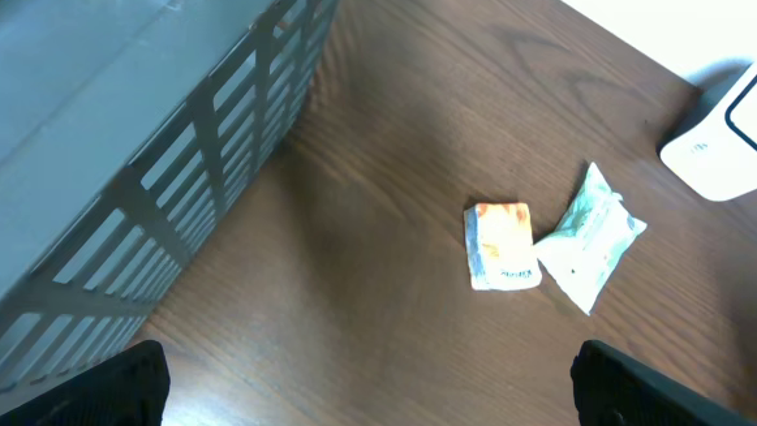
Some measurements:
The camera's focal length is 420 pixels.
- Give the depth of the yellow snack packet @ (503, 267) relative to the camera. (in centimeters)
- 36.0 cm from the camera.
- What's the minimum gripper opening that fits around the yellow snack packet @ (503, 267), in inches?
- My estimate is 2.3 in.
